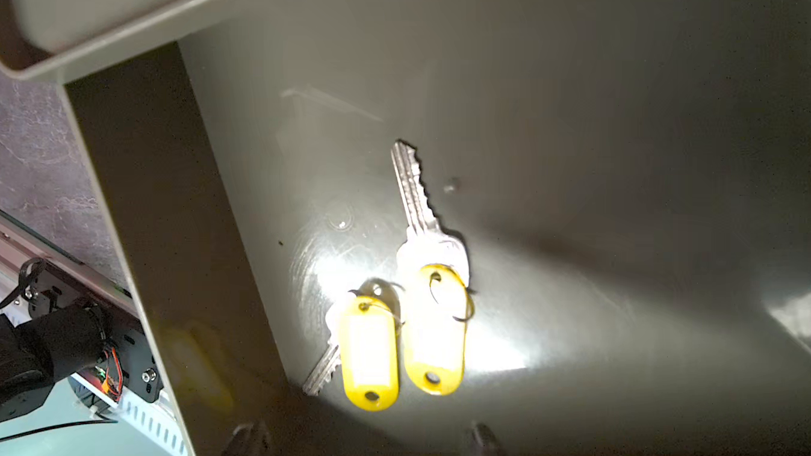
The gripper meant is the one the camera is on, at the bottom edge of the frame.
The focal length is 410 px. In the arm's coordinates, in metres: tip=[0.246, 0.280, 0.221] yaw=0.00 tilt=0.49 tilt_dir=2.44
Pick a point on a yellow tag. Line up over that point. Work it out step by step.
Yellow tag: at (366, 331)
Going straight down, the gripper lands at: (423, 340)
Gap right in the image ≈ -0.022 m
Gap up in the image ≈ 0.001 m
Image right, in the arm's axes = (cos(yaw), sin(yaw)) = (cos(0.00), sin(0.00)) = (1.000, 0.000)
Image up, in the arm's axes = (-sin(yaw), cos(yaw)) = (0.000, 1.000)
Move = gap right × image right + gap up × image up = -0.022 × (1.000, 0.000) + 0.001 × (0.000, 1.000) = (-0.022, 0.001) m
Goal = tip + move = (0.246, 0.280) + (-0.022, 0.001) = (0.224, 0.281) m
Distance to move = √((-0.022)² + 0.001²) = 0.022 m
Lined up to begin with (within 0.02 m)? 0.022 ≥ 0.02, so no
